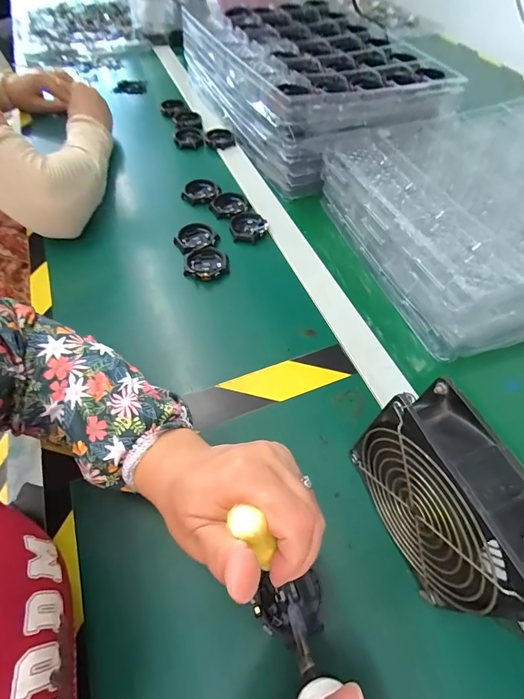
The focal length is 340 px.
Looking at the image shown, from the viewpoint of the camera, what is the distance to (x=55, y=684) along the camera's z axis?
175mm

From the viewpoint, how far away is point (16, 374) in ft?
0.794

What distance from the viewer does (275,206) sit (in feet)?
1.694

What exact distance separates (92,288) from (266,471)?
46.6 centimetres

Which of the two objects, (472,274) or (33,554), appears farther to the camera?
(472,274)

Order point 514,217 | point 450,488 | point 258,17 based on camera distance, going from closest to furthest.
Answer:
point 450,488
point 514,217
point 258,17

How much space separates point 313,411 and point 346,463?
55mm

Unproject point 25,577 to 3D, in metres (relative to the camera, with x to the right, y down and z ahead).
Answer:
(-0.128, 0.123, 0.185)

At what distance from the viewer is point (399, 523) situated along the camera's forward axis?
24.5 centimetres

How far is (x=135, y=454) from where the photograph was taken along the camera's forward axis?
0.730 feet

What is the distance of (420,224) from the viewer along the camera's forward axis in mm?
394

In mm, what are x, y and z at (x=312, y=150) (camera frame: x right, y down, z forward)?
(70, -278, 476)

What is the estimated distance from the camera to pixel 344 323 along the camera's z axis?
385 millimetres

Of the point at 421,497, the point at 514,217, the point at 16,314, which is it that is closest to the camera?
the point at 421,497

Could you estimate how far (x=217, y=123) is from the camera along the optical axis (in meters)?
0.625

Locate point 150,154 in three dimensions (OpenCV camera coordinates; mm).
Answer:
(-245, -426, 746)

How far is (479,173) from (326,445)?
41.2 centimetres

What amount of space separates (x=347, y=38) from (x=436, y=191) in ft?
1.373

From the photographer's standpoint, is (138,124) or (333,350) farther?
(138,124)

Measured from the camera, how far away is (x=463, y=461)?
0.185 metres

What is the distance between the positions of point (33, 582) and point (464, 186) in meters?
0.567

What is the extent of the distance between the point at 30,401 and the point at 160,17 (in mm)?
1235

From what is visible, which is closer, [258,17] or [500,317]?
[500,317]
